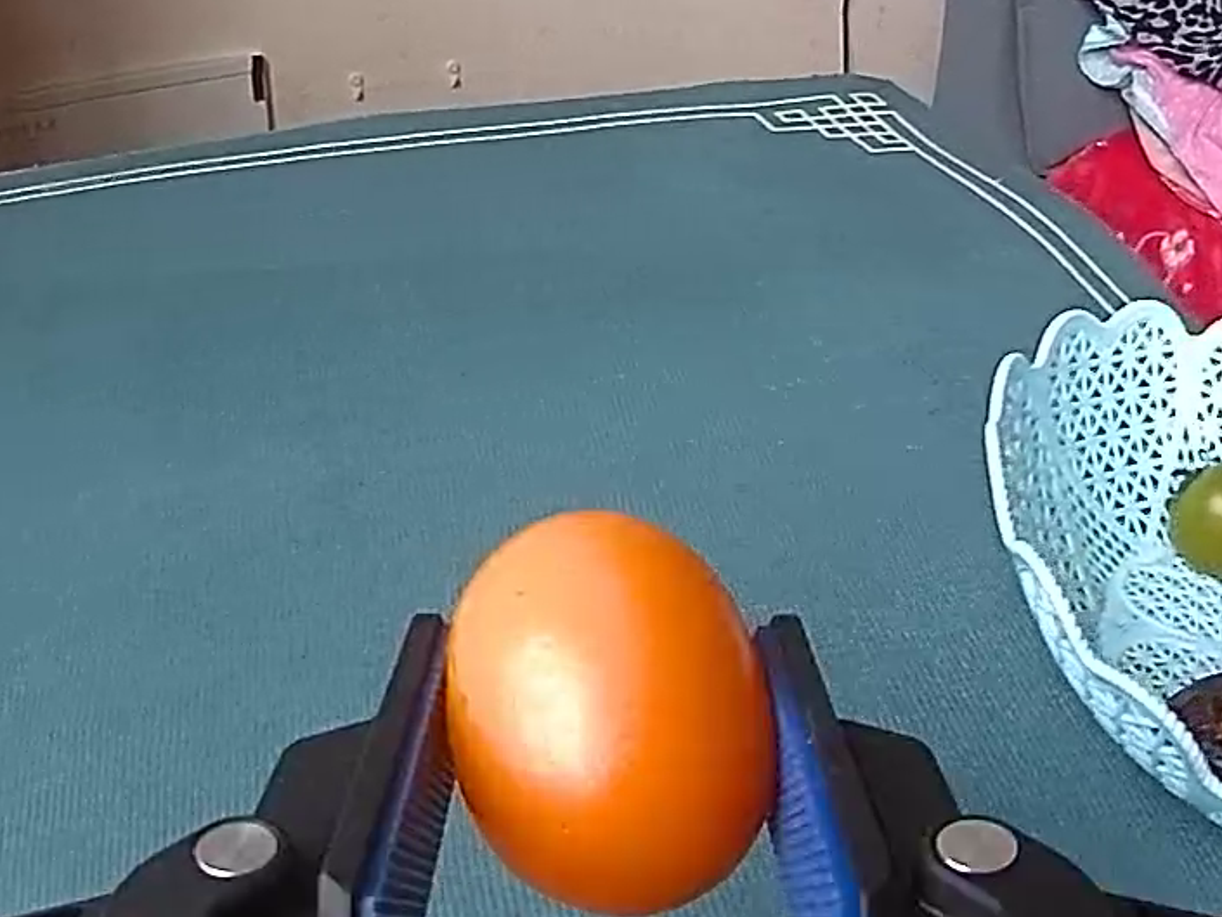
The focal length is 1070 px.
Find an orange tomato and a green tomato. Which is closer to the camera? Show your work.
Orange tomato: at (605, 673), depth ~ 9.9 cm
Green tomato: at (1221, 526), depth ~ 28.2 cm
Compare the depths: 9.9 < 28.2
Closer to the camera: orange tomato
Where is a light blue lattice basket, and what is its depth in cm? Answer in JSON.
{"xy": [1125, 399], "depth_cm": 31.5}
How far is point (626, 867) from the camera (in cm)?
9.8
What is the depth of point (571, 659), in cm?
10.0
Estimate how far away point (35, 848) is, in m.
0.21
